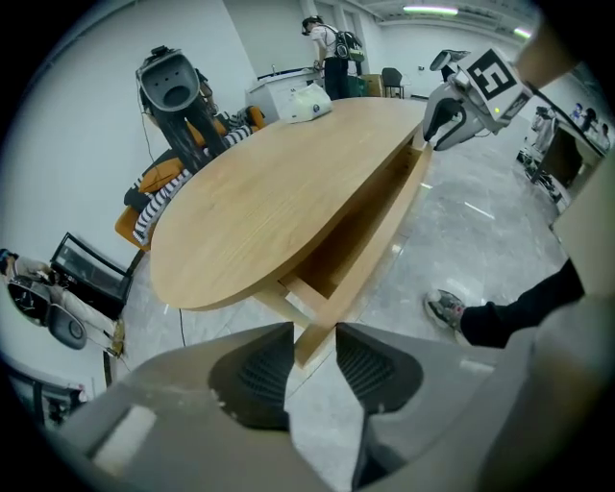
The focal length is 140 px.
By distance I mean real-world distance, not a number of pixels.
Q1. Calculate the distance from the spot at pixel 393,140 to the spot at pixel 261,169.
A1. Around 20.8 cm

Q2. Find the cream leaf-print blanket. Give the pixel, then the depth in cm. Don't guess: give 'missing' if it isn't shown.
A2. missing

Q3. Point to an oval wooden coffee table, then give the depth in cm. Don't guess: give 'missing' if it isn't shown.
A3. 260,191, 16.9 cm

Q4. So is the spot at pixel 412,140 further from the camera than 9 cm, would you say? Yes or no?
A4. Yes

